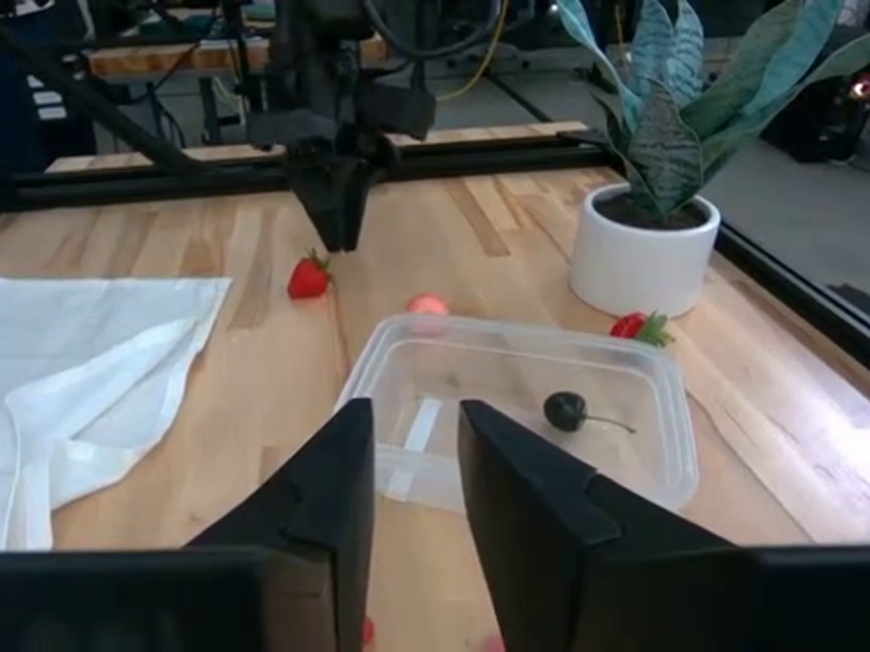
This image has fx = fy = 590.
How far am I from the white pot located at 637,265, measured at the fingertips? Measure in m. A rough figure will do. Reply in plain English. From the fingertips, the distance to the white pot located at 637,265 comes to 0.38 metres.
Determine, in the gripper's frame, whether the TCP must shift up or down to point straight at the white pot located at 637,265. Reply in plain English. To aim directly at the white pot located at 637,265, the end effector must shift, in its own frame, down.
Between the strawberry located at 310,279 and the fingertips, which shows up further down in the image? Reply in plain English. The fingertips are further down in the image.
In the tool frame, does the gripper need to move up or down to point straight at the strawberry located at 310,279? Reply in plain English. In gripper coordinates, pointing straight at the strawberry located at 310,279 requires the gripper to move down.
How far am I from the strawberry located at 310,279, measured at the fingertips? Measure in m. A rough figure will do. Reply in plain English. From the fingertips, the distance to the strawberry located at 310,279 comes to 0.39 metres.
